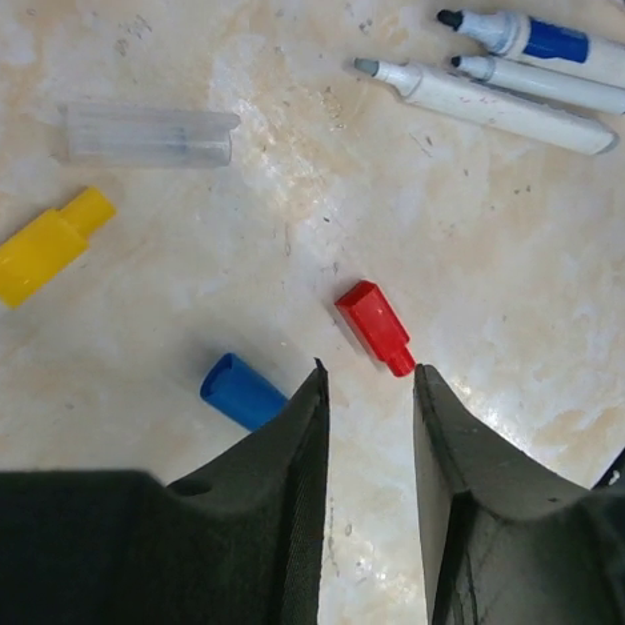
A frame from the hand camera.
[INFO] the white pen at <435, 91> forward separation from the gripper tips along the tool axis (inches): 3.4
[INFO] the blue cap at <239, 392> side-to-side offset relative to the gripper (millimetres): left: 40
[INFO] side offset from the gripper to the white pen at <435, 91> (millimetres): right: 19
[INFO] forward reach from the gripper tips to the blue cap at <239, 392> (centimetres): 0.7
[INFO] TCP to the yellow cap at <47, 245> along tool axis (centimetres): 1.9
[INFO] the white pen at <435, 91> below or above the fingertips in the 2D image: above
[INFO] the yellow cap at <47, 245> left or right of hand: left
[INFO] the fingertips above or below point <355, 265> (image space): below
